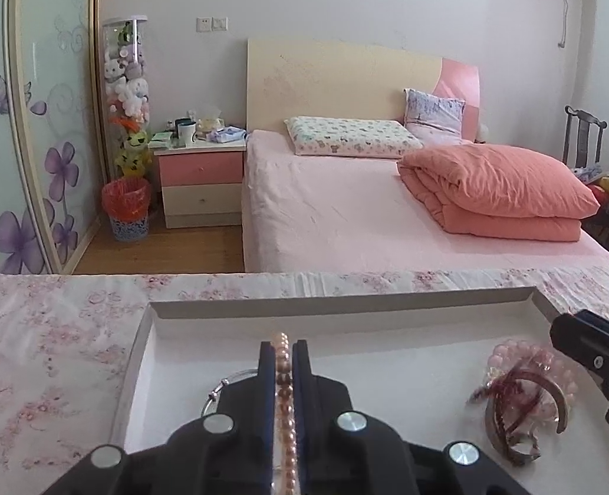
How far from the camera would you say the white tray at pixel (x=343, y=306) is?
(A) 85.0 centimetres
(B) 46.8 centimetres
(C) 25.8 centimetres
C
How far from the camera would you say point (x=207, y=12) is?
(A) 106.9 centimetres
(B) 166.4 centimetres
B
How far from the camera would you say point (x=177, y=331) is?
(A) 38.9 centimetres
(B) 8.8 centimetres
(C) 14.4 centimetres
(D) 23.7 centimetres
D
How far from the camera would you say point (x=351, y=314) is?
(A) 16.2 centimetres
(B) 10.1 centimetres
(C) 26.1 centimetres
C
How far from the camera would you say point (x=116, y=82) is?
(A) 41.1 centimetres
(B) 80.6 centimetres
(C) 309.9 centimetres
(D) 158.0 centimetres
D
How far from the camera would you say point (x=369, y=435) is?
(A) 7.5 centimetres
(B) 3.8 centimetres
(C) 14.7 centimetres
A
